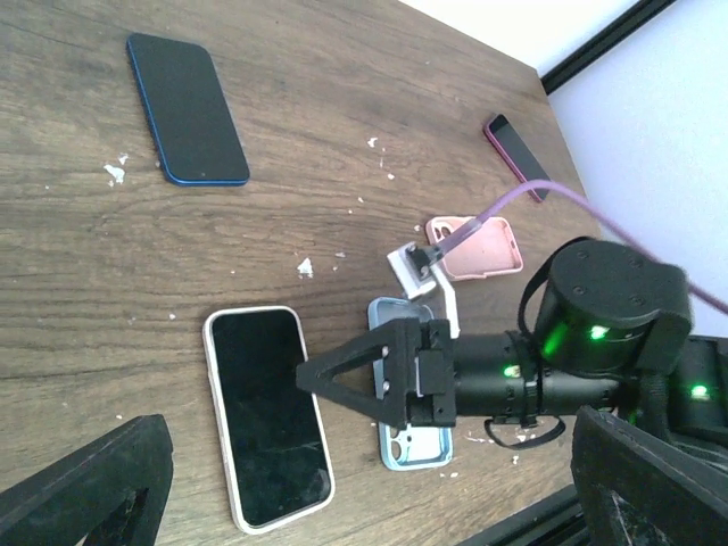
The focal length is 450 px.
farthest of the surface at (539, 361) and the surface at (462, 474) = the surface at (462, 474)
farthest of the surface at (51, 462) and the surface at (479, 123) = the surface at (479, 123)
farthest of the surface at (253, 403) and the surface at (659, 338) = the surface at (253, 403)
the surface at (201, 370) z distance from camera = 0.313 m
